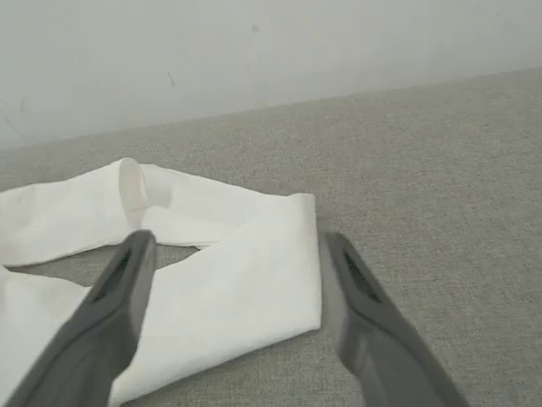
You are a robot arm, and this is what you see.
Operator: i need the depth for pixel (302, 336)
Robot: approx. 22.7 centimetres
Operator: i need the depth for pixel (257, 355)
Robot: approx. 22.3 centimetres
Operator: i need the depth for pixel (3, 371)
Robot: approx. 20.0 centimetres
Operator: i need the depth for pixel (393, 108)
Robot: approx. 41.2 centimetres
